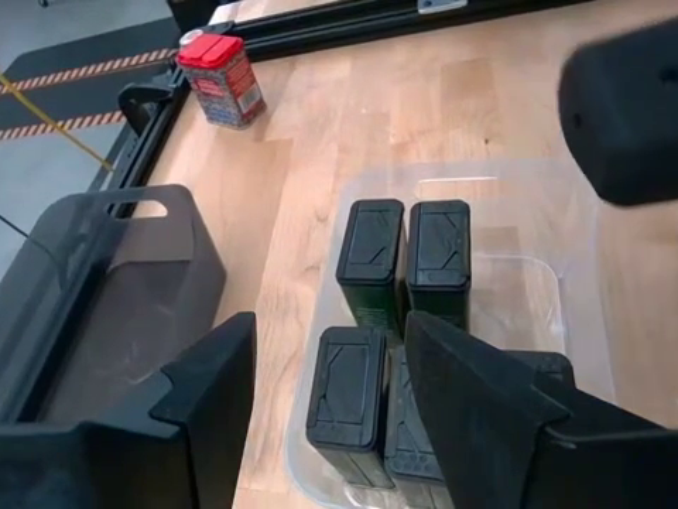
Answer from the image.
Starting at the middle of the photo, does the path to the container at (531, 200) head away from or towards the left border?
away from
Is the container at (531, 200) more or less of a hazard to an arm working on the right side of the view than to one on the left?
more
